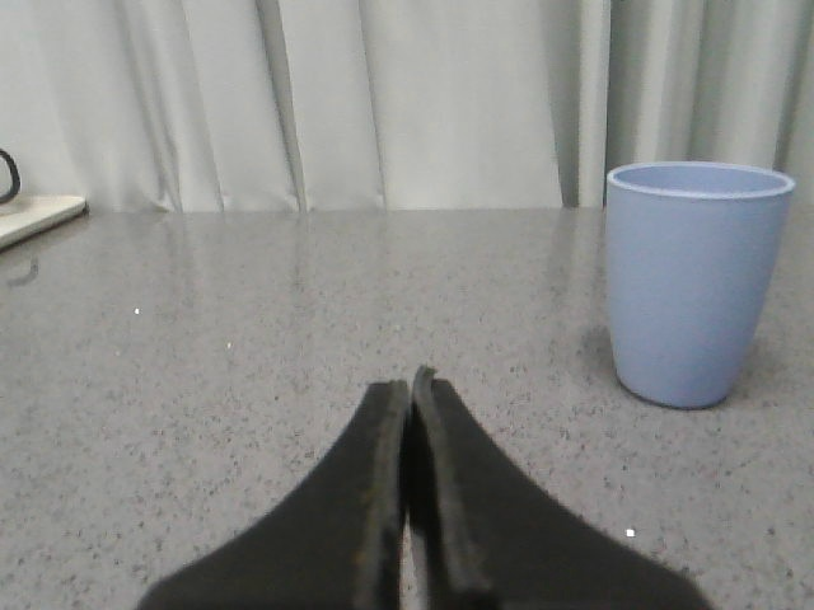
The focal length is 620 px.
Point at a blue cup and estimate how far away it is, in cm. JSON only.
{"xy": [693, 228], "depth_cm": 25.8}
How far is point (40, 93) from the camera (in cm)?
67.4
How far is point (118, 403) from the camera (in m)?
0.321
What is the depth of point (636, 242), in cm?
27.7
